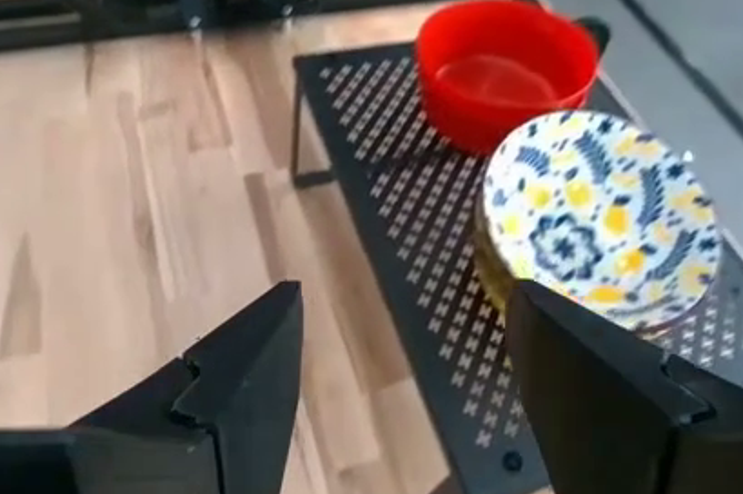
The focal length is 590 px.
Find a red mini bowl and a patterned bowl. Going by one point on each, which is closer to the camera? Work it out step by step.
Red mini bowl: at (509, 57), depth ≈ 44.3 cm
Patterned bowl: at (596, 204), depth ≈ 33.4 cm
Comparison: 33.4 < 44.3
Closer to the camera: patterned bowl
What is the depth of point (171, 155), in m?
0.58
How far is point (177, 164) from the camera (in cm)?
57.1
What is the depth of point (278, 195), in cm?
56.2
